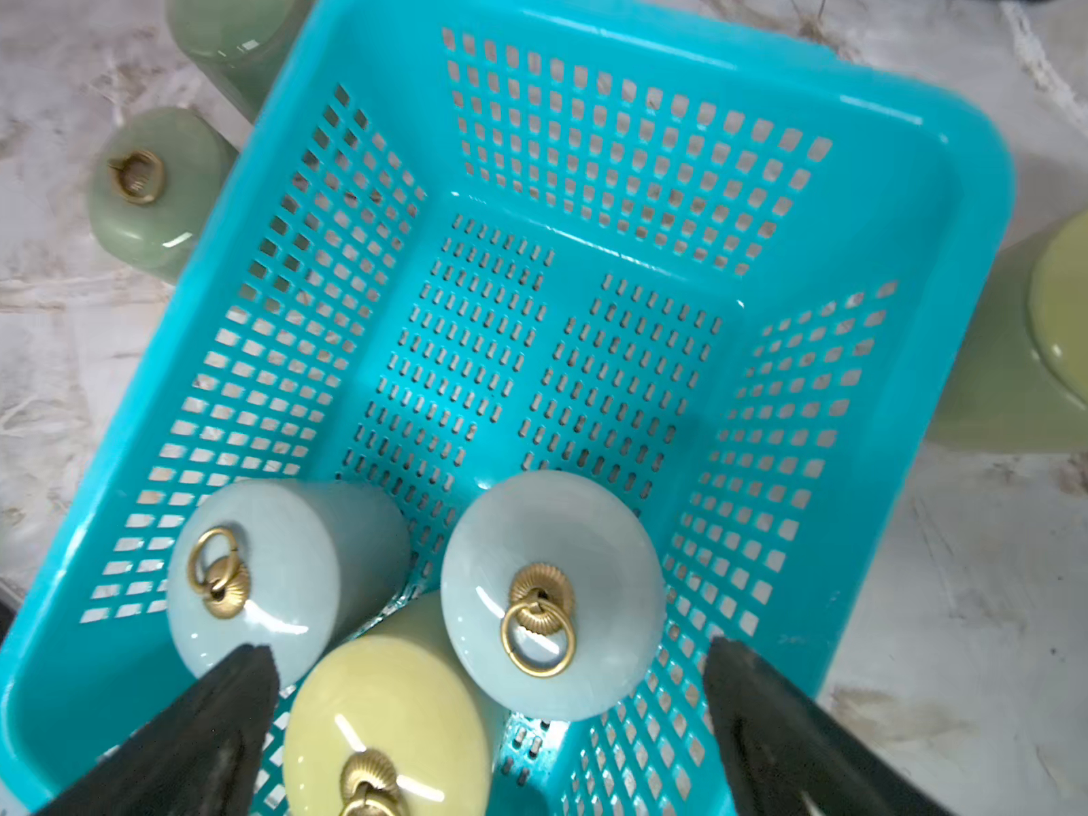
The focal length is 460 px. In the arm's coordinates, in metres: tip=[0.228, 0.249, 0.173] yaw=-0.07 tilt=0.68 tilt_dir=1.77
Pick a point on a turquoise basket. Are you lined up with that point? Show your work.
Turquoise basket: pixel (953, 212)
Spot straight below the gripper: (532, 605)
Offset right in the picture ≈ 0.130 m
Offset up in the picture ≈ 0.112 m
Picture right, in the arm's axes = (cos(yaw), sin(yaw)) = (cos(-0.07), sin(-0.07)) = (0.998, -0.070)
Picture up, in the arm's axes = (-sin(yaw), cos(yaw)) = (0.070, 0.998)
Move = offset right * picture right + offset up * picture up = 0.130 * (0.998, -0.070) + 0.112 * (0.070, 0.998) = (0.138, 0.103) m
Target = tip + move = (0.228, 0.249) + (0.138, 0.103) = (0.366, 0.352) m
Length of the move = sqrt(0.138^2 + 0.103^2) = 0.172 m
Lined up (within 0.02 m)? 0.172 >= 0.02, so no
